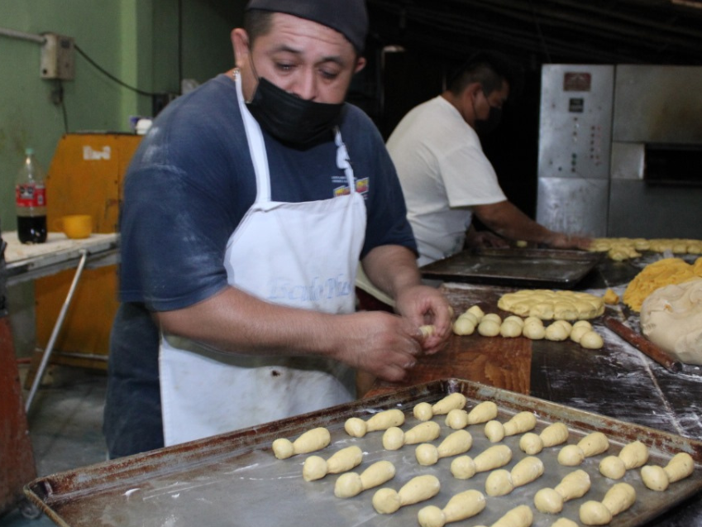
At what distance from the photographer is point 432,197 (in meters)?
3.99

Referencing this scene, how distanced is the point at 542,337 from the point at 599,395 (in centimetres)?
58

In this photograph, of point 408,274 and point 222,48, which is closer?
point 408,274

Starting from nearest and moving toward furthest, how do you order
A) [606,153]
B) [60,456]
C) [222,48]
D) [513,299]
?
[513,299], [60,456], [606,153], [222,48]

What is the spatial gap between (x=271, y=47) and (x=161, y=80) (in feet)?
16.1

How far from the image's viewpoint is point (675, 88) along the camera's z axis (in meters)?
5.62

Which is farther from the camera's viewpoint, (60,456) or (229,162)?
(60,456)

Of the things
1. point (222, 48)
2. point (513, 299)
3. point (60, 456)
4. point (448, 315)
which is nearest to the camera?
point (448, 315)

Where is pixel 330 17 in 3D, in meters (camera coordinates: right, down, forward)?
(-0.05, -0.55, 1.62)

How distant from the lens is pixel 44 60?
4838mm

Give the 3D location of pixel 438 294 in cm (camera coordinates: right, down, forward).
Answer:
(25, 9, 208)

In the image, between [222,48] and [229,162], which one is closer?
[229,162]

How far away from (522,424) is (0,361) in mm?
2210

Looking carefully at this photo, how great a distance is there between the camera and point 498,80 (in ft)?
13.7

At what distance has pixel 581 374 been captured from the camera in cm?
195

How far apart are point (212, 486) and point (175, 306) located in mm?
476

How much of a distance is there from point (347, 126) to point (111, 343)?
2.92 feet

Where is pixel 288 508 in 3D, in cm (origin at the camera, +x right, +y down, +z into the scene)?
(-10, 41, 119)

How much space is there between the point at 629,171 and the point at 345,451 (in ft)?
16.7

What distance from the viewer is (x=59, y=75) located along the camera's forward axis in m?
4.90

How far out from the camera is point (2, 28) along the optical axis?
14.6 feet

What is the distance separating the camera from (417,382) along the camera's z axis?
185cm

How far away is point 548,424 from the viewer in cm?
153
